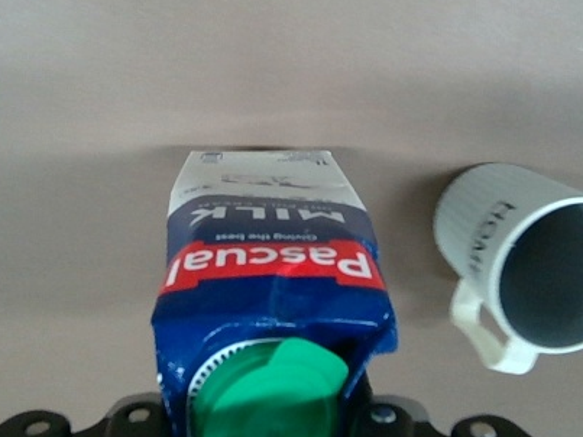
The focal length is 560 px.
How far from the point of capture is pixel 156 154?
0.33 m

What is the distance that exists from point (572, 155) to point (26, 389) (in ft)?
1.26

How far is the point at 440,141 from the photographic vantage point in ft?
1.13

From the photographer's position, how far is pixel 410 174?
1.144 ft

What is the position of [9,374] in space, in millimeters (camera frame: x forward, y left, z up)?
(368, 179, -98)

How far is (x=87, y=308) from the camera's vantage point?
0.36 metres

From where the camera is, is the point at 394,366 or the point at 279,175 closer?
the point at 279,175

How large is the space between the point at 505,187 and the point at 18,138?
28.0cm

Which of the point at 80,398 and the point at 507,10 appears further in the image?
the point at 80,398

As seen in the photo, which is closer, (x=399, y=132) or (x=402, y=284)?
(x=399, y=132)

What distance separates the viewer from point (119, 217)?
34.3 cm

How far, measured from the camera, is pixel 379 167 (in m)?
0.35

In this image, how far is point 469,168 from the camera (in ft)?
1.15

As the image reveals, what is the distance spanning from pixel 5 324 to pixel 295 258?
0.29 m

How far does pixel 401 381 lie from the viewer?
393 mm

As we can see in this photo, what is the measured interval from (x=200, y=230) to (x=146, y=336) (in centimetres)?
24.0

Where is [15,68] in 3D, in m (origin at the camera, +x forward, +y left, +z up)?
(0.313, 0.155, 0.084)

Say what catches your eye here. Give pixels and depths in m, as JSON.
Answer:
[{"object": "green cap", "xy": [269, 421], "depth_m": 0.117}, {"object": "milk", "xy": [266, 290], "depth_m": 0.122}]
